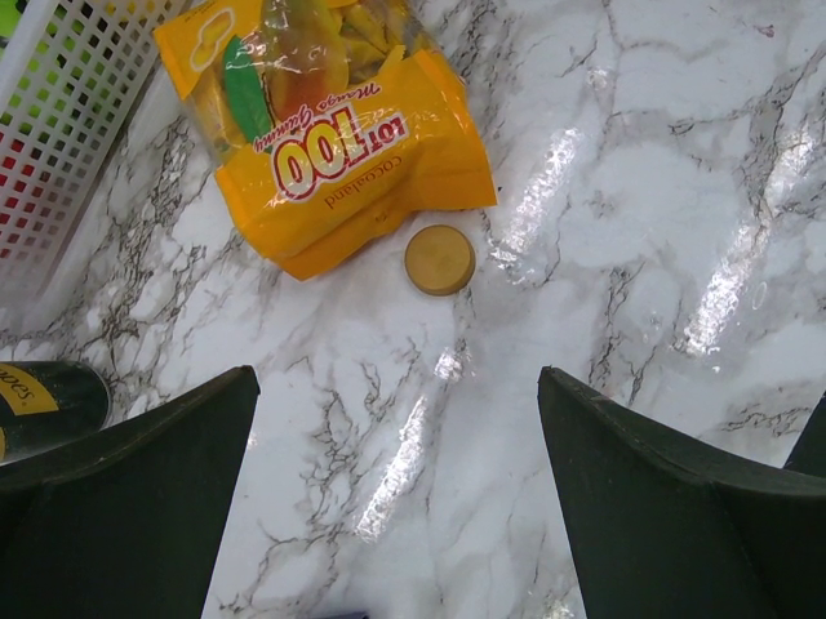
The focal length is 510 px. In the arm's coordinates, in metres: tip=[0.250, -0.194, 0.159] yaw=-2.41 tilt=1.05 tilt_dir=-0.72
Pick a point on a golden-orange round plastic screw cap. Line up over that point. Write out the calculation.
Golden-orange round plastic screw cap: at (440, 258)
Spot straight below the gripper: (459, 387)
Offset right in the picture: about -0.007 m
Offset up in the picture: about 0.073 m
Picture right, in the arm's axes = (cos(yaw), sin(yaw)) = (cos(-2.41), sin(-2.41)) = (-0.744, -0.668)
Picture up, in the arm's axes = (-sin(yaw), cos(yaw)) = (0.668, -0.744)
Move = offset right * picture right + offset up * picture up = -0.007 * (-0.744, -0.668) + 0.073 * (0.668, -0.744) = (0.054, -0.050) m
New position = tip + move = (0.250, -0.194) + (0.054, -0.050) = (0.304, -0.244) m
Length of the move = sqrt(0.054^2 + (-0.050)^2) = 0.074 m
Lined up before moving (within 0.02 m)? 0.074 >= 0.02, so no
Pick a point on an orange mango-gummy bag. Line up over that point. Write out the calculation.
Orange mango-gummy bag: at (328, 106)
Spot straight below the gripper: (459, 387)
Offset right in the picture: about -0.050 m
Offset up in the picture: about 0.134 m
Picture right, in the arm's axes = (cos(yaw), sin(yaw)) = (cos(-2.41), sin(-2.41)) = (-0.744, -0.668)
Picture up, in the arm's axes = (-sin(yaw), cos(yaw)) = (0.668, -0.744)
Move = offset right * picture right + offset up * picture up = -0.050 * (-0.744, -0.668) + 0.134 * (0.668, -0.744) = (0.127, -0.066) m
New position = tip + move = (0.250, -0.194) + (0.127, -0.066) = (0.377, -0.260) m
Length of the move = sqrt(0.127^2 + (-0.066)^2) = 0.143 m
Lined up before moving (within 0.02 m)? 0.143 >= 0.02, so no
